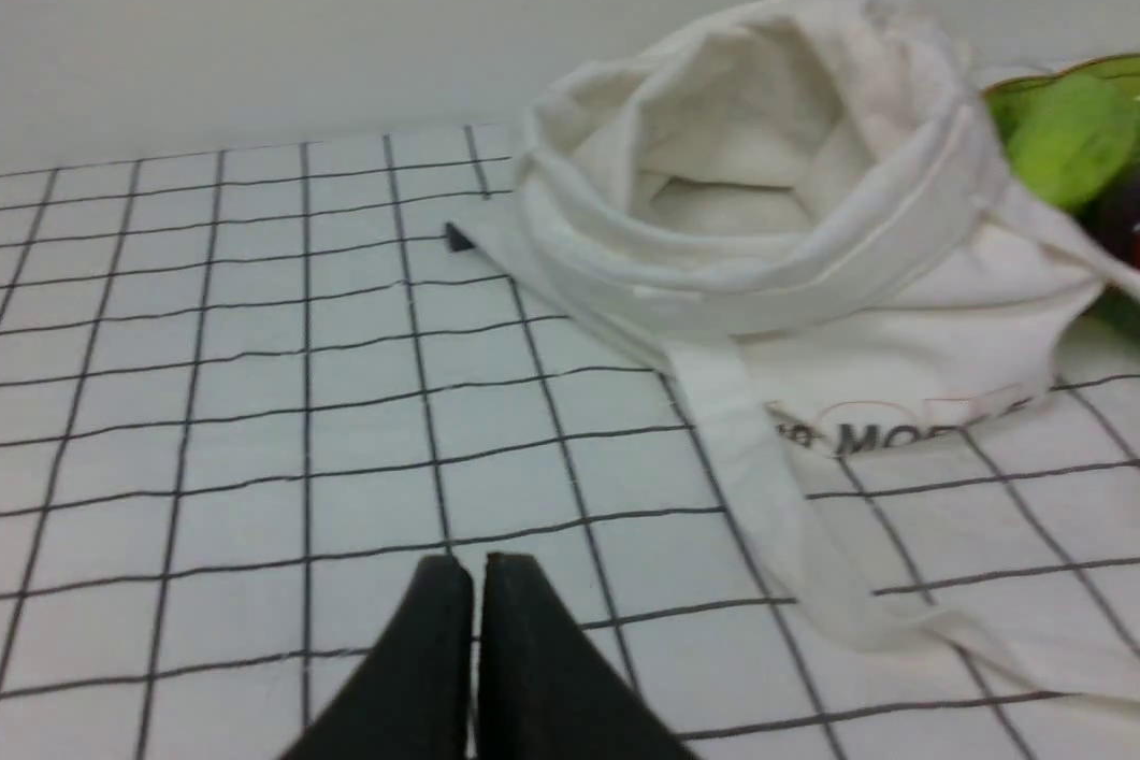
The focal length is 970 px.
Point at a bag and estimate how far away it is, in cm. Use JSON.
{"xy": [769, 215], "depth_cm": 45.2}
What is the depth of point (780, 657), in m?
0.28
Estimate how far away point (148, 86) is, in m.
0.52
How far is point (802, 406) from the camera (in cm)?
33.4
